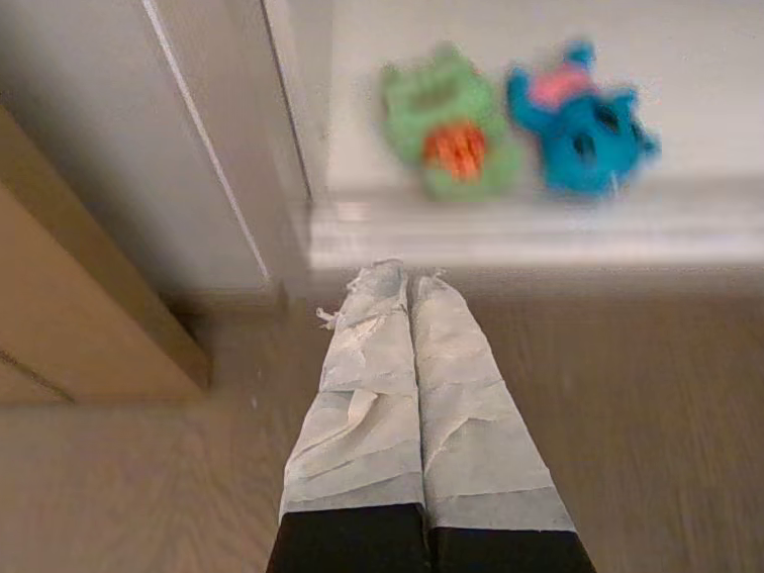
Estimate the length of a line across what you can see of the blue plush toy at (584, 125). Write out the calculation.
Real size ≈ 15.1 cm
Edge pixels: (556, 69), (616, 189)
Size in pixels = √((616 - 556)² + (189 - 69)²) = 134 px
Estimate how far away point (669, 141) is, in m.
0.762
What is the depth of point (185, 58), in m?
0.432
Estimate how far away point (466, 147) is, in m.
0.700
